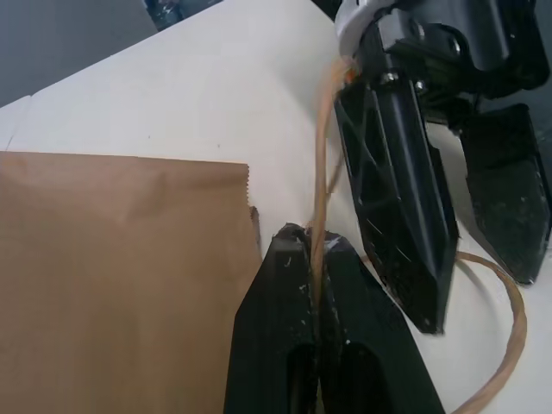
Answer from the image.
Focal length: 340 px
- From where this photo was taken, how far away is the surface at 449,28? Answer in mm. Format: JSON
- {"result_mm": 103}
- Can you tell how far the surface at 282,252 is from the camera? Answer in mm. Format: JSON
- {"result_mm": 75}
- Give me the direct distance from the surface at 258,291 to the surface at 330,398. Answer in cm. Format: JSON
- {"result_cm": 2}
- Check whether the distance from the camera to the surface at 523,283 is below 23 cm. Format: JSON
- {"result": true}
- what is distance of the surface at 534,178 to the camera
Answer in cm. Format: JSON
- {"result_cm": 12}
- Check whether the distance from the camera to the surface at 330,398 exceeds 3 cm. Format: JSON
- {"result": true}
